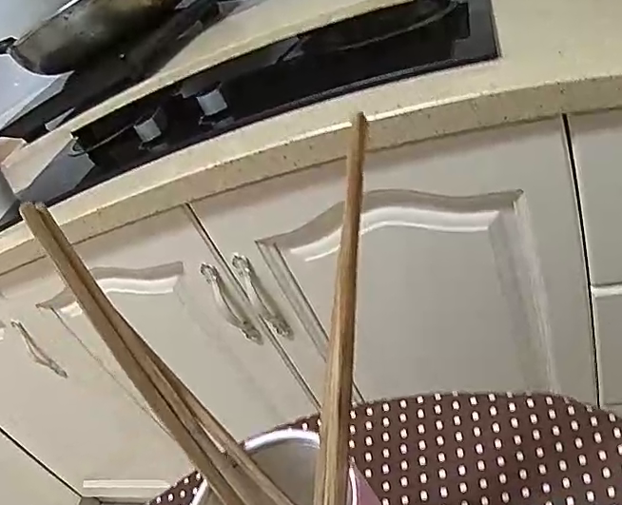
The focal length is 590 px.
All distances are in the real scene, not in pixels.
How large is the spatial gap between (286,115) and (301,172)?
0.236 feet

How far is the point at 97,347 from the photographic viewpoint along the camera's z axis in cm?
88.2

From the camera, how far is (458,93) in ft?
1.67

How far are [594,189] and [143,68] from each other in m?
0.56

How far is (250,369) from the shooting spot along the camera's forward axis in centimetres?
83.7

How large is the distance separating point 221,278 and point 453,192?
11.97 inches

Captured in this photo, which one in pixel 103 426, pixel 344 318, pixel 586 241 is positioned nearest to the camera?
pixel 344 318

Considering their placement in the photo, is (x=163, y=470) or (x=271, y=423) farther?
(x=163, y=470)

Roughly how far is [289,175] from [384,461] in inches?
13.39

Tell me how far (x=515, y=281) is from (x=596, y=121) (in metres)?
0.21

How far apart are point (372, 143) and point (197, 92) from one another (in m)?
0.26

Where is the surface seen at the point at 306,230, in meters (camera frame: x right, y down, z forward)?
(-0.005, -0.024, 0.650)

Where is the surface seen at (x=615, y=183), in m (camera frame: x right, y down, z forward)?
(0.292, -0.081, 0.518)

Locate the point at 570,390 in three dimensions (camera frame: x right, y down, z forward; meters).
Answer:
(0.351, 0.177, 0.724)

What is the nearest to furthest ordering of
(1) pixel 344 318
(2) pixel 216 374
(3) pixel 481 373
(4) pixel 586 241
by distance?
(1) pixel 344 318 < (4) pixel 586 241 < (3) pixel 481 373 < (2) pixel 216 374

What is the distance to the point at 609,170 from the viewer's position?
1.679 ft

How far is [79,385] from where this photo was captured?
3.170 ft

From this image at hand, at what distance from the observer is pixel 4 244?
0.78 metres

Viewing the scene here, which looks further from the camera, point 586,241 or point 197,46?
point 197,46

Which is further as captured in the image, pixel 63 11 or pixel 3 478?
pixel 3 478

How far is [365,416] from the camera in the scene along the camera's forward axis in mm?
380

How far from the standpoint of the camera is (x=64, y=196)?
772 millimetres

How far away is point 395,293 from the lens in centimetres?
68.0
